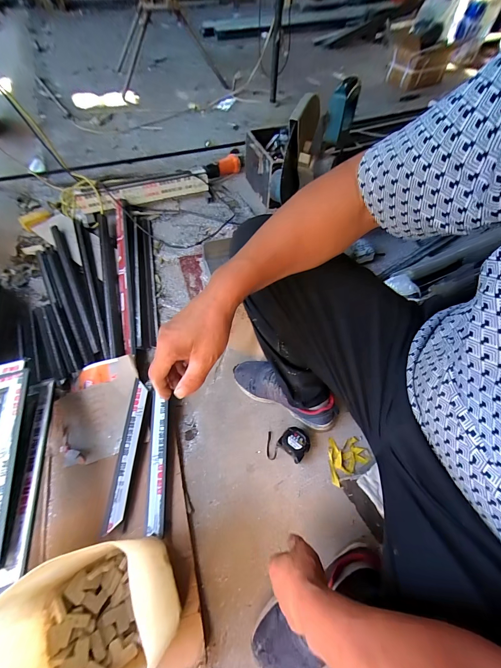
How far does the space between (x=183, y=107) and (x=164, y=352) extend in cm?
197.5

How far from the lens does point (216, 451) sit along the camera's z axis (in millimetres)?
669

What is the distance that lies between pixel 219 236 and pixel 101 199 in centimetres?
46.3

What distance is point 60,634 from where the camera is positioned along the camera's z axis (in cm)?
45.8

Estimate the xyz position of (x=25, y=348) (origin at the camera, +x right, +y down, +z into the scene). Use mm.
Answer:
(-607, 41, 746)

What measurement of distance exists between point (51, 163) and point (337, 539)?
5.904 feet

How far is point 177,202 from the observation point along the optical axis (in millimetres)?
1190

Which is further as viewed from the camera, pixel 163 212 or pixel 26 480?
pixel 163 212

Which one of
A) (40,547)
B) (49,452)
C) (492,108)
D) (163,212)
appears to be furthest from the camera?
(163,212)

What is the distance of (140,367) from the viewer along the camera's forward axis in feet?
2.570

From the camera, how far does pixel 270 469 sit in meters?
0.653

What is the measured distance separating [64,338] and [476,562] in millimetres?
916

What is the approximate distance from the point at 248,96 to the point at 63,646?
2.644 m

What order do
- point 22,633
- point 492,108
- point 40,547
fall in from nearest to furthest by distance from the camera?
point 492,108, point 22,633, point 40,547

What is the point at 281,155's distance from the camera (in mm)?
1165

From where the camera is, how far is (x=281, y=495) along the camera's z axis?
625mm

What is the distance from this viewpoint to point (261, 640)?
1.527 feet

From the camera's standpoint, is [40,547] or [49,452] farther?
[49,452]

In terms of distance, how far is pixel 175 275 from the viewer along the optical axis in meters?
0.975

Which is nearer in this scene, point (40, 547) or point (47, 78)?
point (40, 547)

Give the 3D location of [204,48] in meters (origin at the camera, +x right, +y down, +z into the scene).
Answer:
(-0.317, -1.940, 1.948)

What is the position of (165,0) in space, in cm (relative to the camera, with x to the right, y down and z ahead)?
(-50.3, -195.5, 168.5)

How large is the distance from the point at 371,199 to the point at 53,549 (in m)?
0.809
